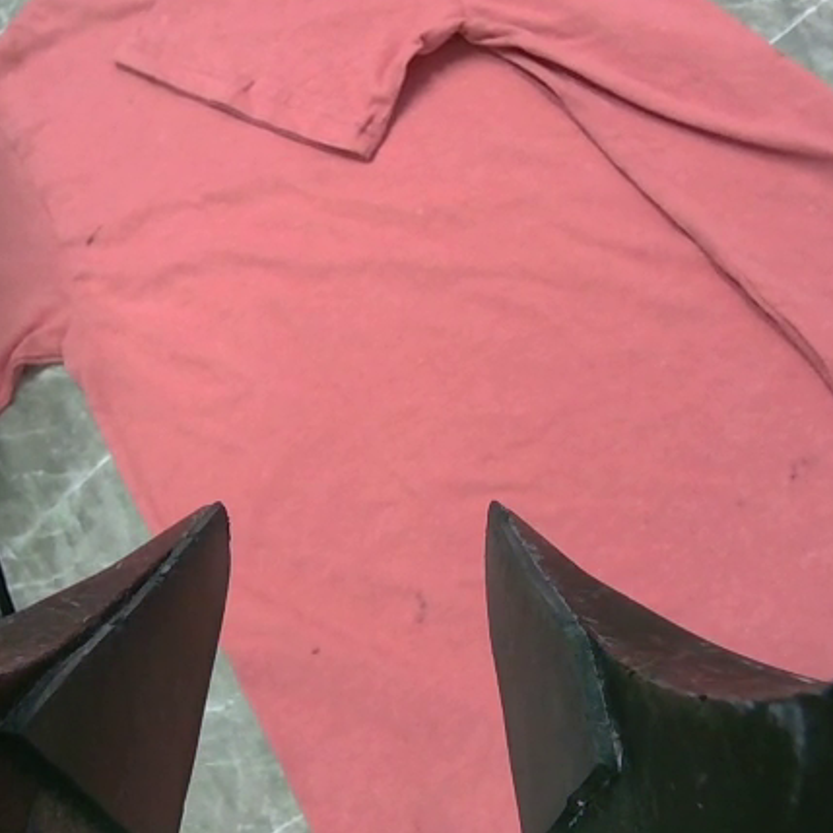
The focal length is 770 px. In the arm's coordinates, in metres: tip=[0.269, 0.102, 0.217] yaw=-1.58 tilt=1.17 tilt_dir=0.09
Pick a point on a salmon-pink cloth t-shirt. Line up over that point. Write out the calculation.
Salmon-pink cloth t-shirt: at (379, 253)
Where the gripper would land: (478, 600)
Gap right in the image ≈ -0.045 m
Gap up in the image ≈ 0.179 m
Image right, in the arm's axes = (cos(yaw), sin(yaw)) = (cos(-1.58), sin(-1.58)) = (-0.009, -1.000)
Image up, in the arm's axes = (-sin(yaw), cos(yaw)) = (1.000, -0.009)
Move = gap right × image right + gap up × image up = -0.045 × (-0.009, -1.000) + 0.179 × (1.000, -0.009) = (0.179, 0.043) m
Goal = tip + move = (0.269, 0.102) + (0.179, 0.043) = (0.448, 0.145) m
Distance to move = √(0.179² + 0.043²) = 0.184 m
Lined up before the move (within 0.02 m)? 0.184 ≥ 0.02, so no
